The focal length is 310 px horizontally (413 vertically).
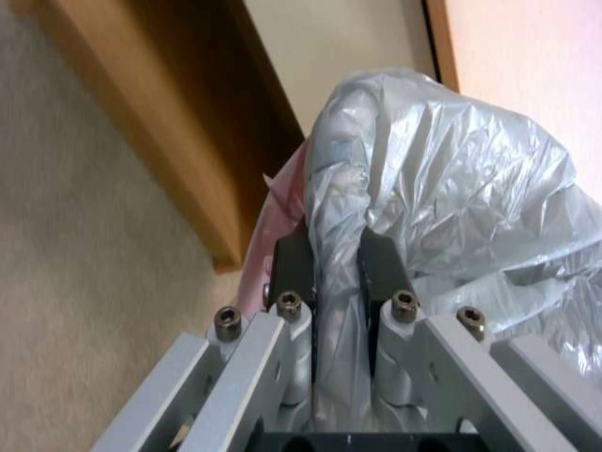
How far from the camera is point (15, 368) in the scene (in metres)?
0.322

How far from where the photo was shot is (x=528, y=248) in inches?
6.72

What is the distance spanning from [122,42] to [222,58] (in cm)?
19.4

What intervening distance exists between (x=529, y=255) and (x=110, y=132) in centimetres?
49.0

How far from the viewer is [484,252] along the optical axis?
169 mm

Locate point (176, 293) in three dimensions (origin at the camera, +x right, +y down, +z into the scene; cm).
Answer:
(-20.3, 8.2, 49.8)

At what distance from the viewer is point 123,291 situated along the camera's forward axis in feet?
1.393

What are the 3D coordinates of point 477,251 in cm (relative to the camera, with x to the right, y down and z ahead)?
(9.7, 1.0, 16.8)

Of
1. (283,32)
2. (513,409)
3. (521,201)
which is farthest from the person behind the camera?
(283,32)

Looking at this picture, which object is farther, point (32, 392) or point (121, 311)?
point (121, 311)

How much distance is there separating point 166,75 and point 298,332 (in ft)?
1.491

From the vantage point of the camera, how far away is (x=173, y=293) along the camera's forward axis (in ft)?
1.616

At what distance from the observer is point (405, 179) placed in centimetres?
14.8

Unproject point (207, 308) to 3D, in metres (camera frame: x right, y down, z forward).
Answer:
(-0.167, 0.110, 0.548)

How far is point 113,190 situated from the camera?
0.426 meters

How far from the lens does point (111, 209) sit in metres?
0.422

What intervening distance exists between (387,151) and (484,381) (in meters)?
0.088

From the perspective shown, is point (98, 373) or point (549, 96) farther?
point (549, 96)

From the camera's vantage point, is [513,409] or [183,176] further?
[183,176]

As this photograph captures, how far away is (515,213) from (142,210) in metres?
0.462

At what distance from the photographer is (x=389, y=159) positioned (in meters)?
0.139

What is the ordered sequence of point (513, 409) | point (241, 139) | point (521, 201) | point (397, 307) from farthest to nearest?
point (241, 139), point (521, 201), point (397, 307), point (513, 409)
